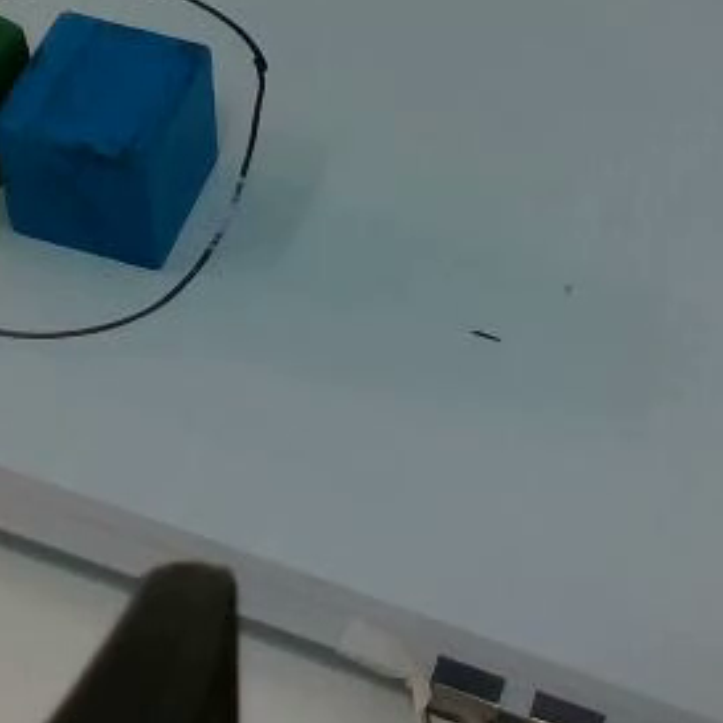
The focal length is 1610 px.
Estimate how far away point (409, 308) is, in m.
0.474
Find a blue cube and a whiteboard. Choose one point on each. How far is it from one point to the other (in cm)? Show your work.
Blue cube: pixel (107, 123), depth ≈ 45.1 cm
Whiteboard: pixel (512, 366), depth ≈ 46.1 cm
Difference across the image ≈ 13.4 cm
Depth difference = 46.1 - 45.1 = 1.0 cm
Total distance = √(difference across the image² + depth difference²) = √(13.4² + 1.0²) = 13.4 cm
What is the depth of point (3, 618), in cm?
41.5
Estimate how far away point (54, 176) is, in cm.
46.0
